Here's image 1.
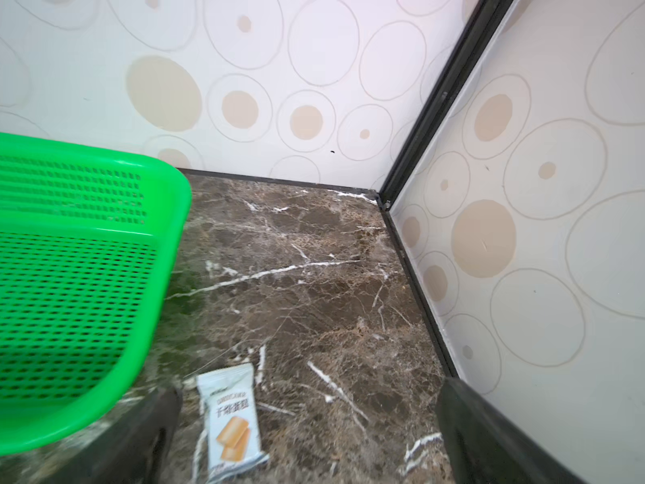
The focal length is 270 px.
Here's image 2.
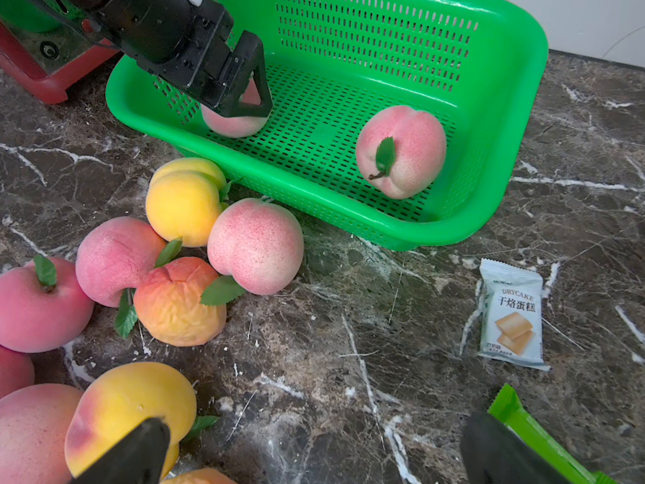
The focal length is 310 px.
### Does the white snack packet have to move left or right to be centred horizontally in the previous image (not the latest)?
right

